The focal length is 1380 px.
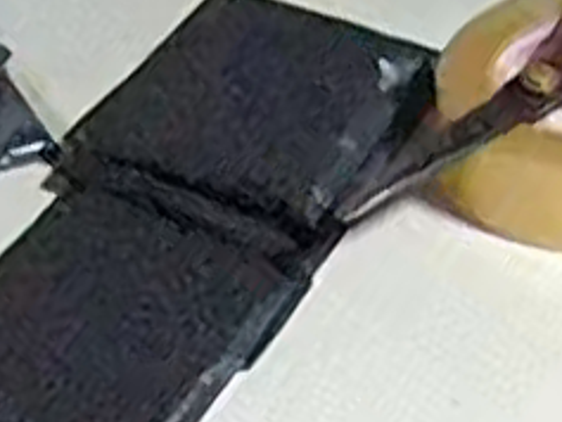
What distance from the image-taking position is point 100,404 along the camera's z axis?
1.798ft

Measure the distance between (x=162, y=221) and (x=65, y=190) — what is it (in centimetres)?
5.7

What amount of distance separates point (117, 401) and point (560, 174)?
0.206 meters

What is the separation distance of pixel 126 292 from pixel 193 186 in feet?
0.208

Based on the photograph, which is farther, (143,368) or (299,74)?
(299,74)

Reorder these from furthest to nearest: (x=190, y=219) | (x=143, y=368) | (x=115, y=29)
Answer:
(x=115, y=29) → (x=190, y=219) → (x=143, y=368)

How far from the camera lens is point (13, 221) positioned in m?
0.633

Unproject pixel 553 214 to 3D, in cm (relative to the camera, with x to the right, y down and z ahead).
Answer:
(11.4, 0.2, 58.2)

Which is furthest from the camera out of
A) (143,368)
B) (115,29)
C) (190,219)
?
(115,29)

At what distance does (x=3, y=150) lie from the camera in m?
0.661

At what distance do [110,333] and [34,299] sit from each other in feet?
0.144

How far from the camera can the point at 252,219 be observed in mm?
603

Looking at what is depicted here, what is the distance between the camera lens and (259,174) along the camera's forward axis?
2.029 ft

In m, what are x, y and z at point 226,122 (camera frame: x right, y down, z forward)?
(-0.025, -0.041, 0.645)

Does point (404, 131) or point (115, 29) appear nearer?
point (404, 131)

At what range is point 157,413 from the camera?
1.769ft

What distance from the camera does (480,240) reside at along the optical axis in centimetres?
59.6

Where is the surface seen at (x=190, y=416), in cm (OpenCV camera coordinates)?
(-3.5, 8.0, 53.7)

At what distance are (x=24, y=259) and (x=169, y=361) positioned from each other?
0.331ft

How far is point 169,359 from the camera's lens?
1.832 feet

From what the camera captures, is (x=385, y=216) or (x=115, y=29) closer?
(x=385, y=216)

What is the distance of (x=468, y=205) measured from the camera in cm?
59.3

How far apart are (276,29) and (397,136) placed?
10.8 centimetres
